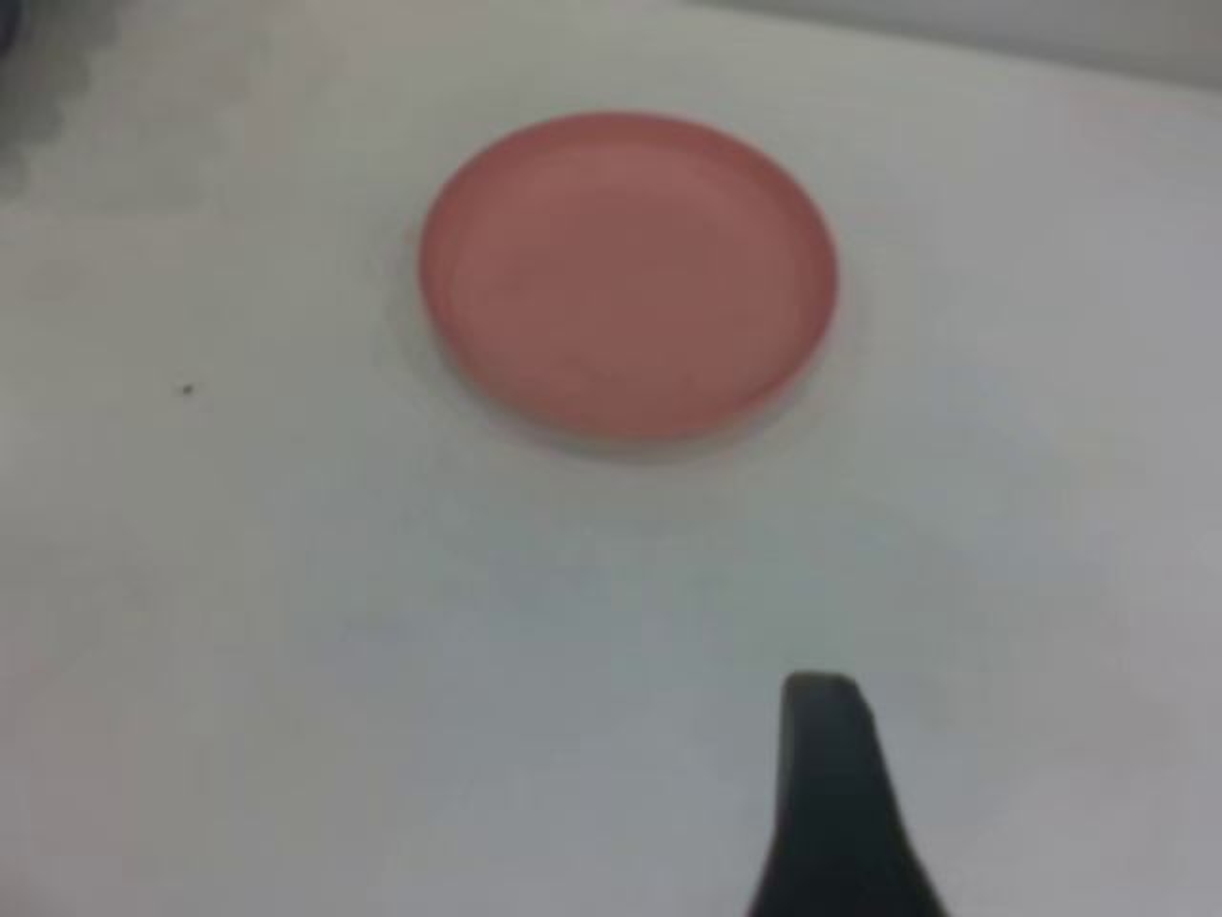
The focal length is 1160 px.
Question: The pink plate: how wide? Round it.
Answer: 0.20 metres.

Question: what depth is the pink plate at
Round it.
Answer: 0.56 metres.

